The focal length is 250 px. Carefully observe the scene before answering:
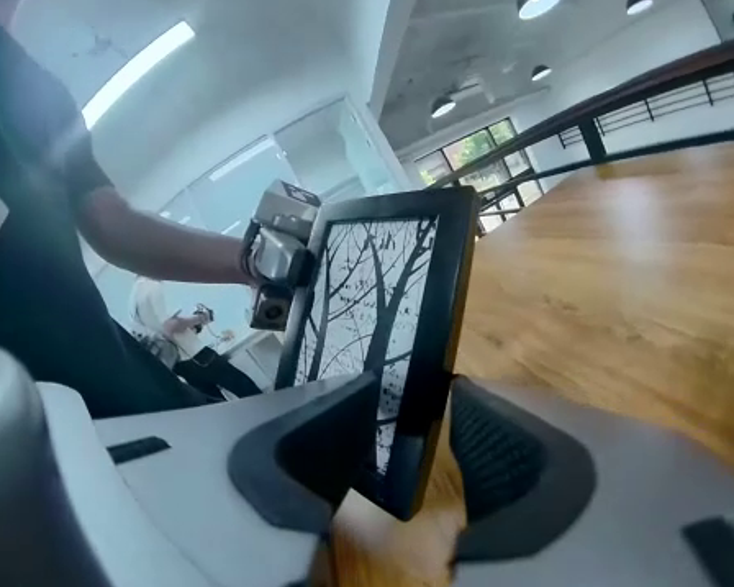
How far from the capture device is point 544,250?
37.2 centimetres

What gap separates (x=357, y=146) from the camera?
107.41 inches

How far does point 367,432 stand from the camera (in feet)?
0.363

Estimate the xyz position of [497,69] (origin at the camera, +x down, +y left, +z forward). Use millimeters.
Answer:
(-4400, -2429, 3236)

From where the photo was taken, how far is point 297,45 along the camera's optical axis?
6.308 ft

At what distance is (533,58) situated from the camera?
9.721 ft

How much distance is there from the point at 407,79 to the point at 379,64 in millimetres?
2617

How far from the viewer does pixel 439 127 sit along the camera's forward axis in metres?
3.985

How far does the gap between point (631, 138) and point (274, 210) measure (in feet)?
21.033

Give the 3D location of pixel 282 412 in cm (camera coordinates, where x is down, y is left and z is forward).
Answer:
(3.9, 2.8, 7.9)

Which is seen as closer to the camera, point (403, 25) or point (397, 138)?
point (403, 25)

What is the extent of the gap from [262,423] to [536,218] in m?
0.664

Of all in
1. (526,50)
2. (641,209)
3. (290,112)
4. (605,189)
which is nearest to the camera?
(641,209)

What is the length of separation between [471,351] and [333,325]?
226 mm

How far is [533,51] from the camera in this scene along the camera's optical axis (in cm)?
280.5

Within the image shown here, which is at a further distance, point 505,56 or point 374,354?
point 505,56

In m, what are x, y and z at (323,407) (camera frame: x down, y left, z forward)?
(0.039, 0.015, 0.084)

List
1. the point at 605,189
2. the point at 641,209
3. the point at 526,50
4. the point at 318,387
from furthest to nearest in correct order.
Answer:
the point at 526,50, the point at 605,189, the point at 641,209, the point at 318,387

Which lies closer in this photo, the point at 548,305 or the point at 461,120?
the point at 548,305

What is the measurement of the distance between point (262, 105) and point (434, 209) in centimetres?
300.3

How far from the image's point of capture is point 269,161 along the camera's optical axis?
2354 mm

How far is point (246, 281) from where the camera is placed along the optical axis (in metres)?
0.276

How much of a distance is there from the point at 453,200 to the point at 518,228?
0.551m
